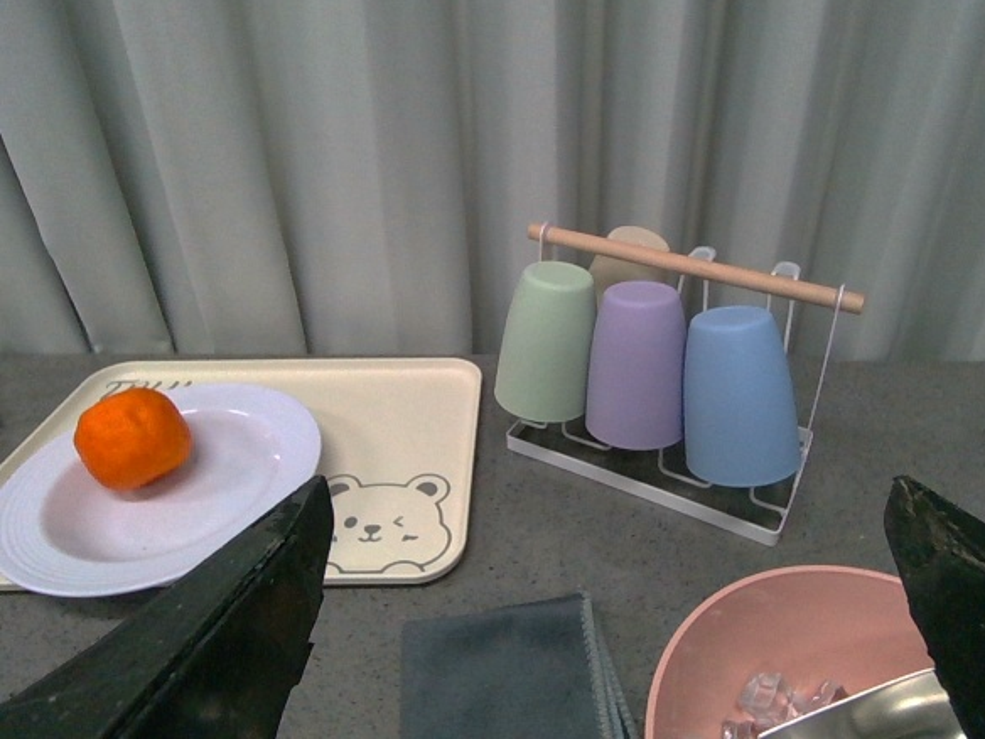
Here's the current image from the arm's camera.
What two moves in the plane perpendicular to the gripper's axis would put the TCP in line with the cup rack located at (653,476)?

8.0 centimetres right, 28.9 centimetres down

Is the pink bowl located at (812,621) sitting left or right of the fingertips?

Right

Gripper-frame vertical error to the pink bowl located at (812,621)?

22.9 centimetres down

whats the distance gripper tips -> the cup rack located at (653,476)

44.7 centimetres

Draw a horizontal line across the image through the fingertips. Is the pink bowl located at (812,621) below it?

Yes

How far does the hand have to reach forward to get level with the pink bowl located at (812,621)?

15.2 centimetres

